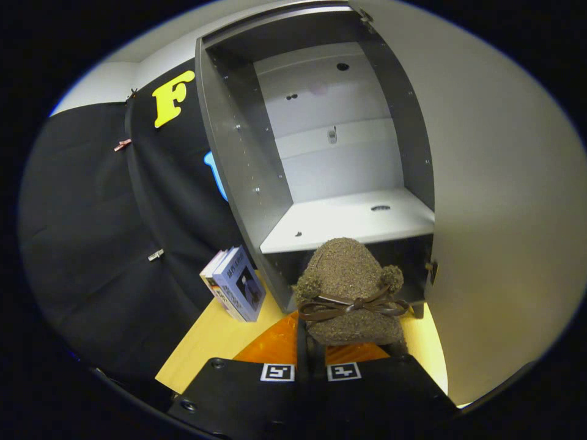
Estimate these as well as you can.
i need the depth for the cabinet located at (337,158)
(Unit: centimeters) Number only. 55.2
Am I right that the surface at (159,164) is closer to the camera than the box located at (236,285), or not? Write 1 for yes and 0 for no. 0
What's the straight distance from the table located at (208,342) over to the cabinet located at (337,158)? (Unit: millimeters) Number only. 821
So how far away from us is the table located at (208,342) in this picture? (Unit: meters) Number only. 0.504
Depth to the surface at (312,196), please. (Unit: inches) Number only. 24.4
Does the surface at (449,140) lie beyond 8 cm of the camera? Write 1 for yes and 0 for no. 1
